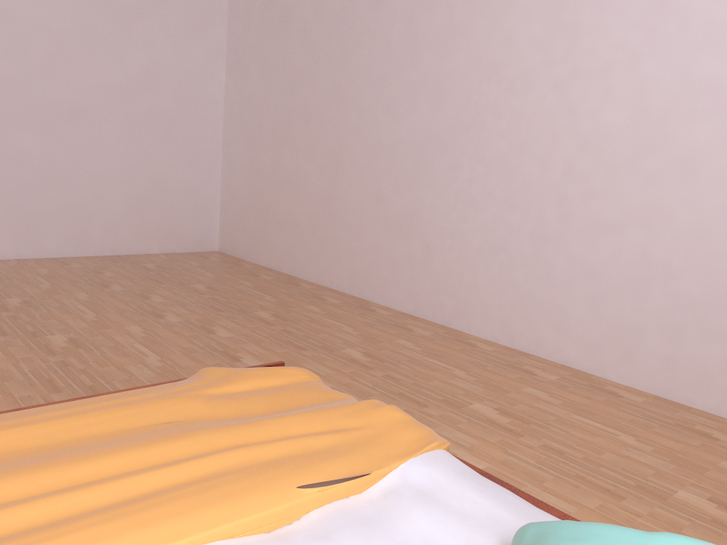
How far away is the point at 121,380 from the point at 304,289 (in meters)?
2.05

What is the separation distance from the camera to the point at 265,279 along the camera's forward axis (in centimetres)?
469

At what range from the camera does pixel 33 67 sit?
4.54m

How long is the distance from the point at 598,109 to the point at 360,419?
218cm

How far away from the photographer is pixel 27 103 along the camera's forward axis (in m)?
4.55

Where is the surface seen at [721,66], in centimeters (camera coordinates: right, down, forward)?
(147, -84, 258)

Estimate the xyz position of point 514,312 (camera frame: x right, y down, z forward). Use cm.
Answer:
(82, 22, 340)

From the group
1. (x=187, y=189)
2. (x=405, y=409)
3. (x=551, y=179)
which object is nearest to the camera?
(x=405, y=409)

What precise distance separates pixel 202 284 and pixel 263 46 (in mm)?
2041

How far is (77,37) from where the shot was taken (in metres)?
4.69

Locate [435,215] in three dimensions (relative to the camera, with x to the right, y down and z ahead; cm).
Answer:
(43, -34, 379)

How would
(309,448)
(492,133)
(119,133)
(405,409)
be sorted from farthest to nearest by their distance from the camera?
(119,133) → (492,133) → (405,409) → (309,448)

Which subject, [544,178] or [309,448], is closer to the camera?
[309,448]

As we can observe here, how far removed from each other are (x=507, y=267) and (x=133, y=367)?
6.42ft

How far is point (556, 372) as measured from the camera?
121 inches

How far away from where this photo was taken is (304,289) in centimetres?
448

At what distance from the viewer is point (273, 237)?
510 centimetres

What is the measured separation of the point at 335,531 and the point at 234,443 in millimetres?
340

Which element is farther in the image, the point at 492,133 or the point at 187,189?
the point at 187,189

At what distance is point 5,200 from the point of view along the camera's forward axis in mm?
4571

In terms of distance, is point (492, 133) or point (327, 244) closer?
point (492, 133)

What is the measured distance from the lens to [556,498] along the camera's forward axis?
1872mm

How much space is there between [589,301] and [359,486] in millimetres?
2157
